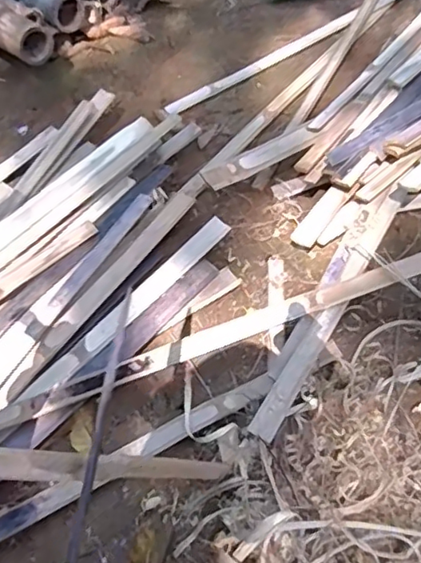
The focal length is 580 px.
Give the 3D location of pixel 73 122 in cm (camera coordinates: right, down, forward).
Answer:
(-23.1, -27.1, 102.2)

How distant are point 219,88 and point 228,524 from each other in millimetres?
800

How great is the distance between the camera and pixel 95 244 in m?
0.876

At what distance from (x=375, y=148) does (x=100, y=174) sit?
425 mm

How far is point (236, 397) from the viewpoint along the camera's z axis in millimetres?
727

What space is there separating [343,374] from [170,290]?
0.866 feet

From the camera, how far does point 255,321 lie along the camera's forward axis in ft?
2.471

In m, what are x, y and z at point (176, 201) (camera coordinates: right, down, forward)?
(-0.051, -0.124, 0.908)

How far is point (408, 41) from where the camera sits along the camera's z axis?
3.326 feet

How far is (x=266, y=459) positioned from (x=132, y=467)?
213 millimetres

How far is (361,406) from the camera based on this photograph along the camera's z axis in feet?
2.201

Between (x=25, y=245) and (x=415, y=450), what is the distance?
0.616 metres

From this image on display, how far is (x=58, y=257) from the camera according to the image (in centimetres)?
87.7

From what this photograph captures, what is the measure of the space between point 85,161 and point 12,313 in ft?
0.884

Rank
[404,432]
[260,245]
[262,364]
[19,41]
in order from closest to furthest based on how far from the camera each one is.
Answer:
1. [404,432]
2. [262,364]
3. [260,245]
4. [19,41]

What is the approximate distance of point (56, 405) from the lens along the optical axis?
0.746 m

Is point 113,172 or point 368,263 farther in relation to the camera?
point 113,172

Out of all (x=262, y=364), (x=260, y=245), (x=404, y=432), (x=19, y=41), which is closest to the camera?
(x=404, y=432)

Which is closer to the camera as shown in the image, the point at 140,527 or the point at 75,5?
the point at 140,527

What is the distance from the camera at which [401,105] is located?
0.889 m

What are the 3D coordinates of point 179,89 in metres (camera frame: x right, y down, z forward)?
(-0.058, -0.373, 1.143)

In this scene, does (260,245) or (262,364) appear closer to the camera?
(262,364)

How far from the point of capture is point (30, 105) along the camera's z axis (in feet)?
3.878
